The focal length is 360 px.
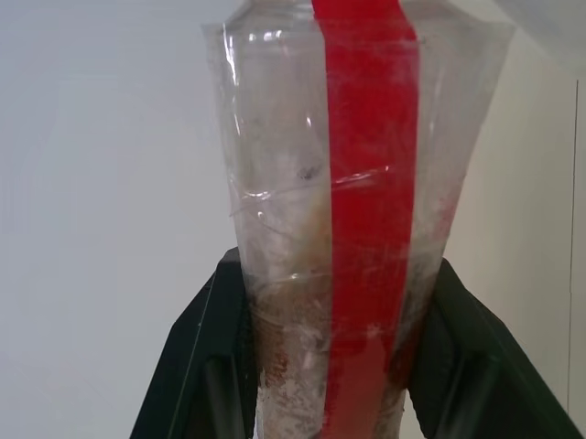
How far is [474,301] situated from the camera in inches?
2.60

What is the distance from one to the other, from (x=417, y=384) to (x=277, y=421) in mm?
29

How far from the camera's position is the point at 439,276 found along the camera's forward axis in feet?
0.230

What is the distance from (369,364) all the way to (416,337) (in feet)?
0.035

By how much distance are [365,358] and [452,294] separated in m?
0.020

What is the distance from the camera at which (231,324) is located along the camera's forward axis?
0.201 ft

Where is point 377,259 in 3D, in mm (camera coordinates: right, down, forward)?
(14, 6, 60)

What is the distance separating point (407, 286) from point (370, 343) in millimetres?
12

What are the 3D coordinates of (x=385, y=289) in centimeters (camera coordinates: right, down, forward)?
(1.6, 1.2, 6.1)

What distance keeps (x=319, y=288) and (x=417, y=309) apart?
1.9cm

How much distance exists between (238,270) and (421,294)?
3.5 cm

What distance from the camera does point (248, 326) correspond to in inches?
2.69

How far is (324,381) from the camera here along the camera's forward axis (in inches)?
2.66

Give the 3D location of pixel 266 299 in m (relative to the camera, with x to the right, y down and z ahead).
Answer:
(-0.005, 0.014, 0.066)

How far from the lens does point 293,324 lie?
66 mm

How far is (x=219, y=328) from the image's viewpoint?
61 mm

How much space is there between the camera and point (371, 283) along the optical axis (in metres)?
0.061

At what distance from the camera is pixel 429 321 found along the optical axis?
2.61 inches
